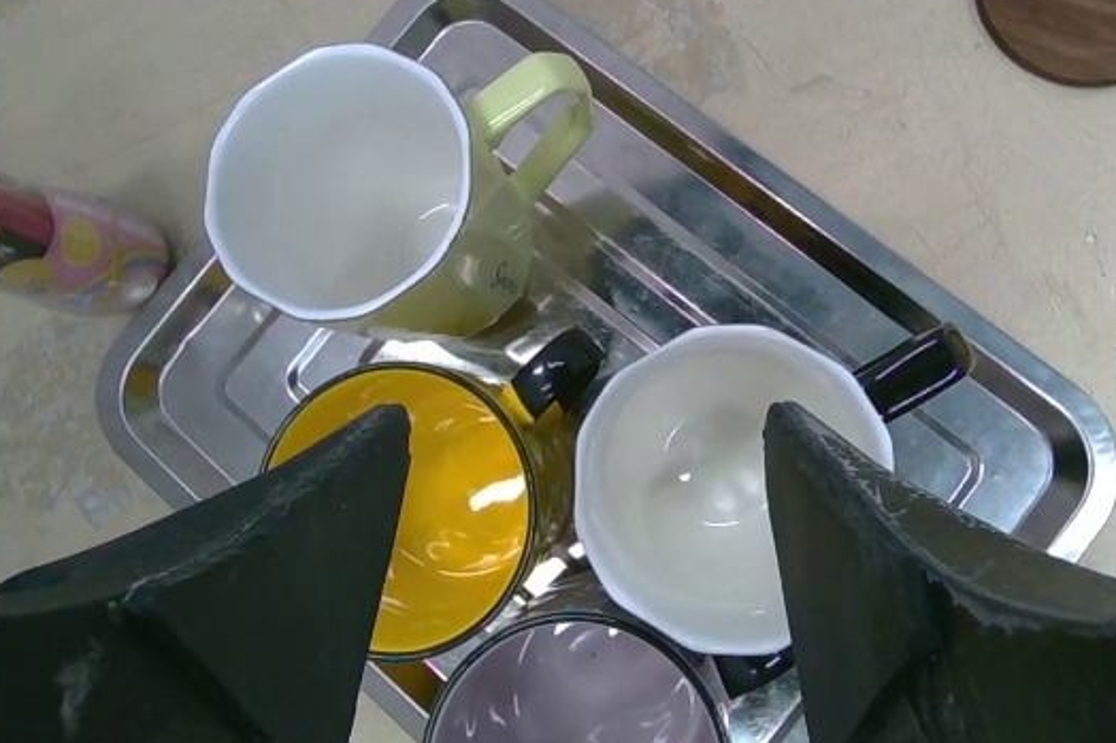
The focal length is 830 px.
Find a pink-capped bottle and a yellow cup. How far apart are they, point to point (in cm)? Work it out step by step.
Pink-capped bottle: pixel (73, 254), depth ≈ 30.4 cm
Yellow cup: pixel (488, 480), depth ≈ 32.5 cm
Gap in the image plane ≈ 17.5 cm
Depth gap = 32.5 − 30.4 = 2.1 cm
Total distance = √(gap in the image plane² + depth gap²) = √(17.5² + 2.1²) = 17.6 cm
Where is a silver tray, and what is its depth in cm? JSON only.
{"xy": [674, 233], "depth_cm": 34.1}
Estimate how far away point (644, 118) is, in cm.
34.5
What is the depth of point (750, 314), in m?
0.333
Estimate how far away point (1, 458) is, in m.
0.356
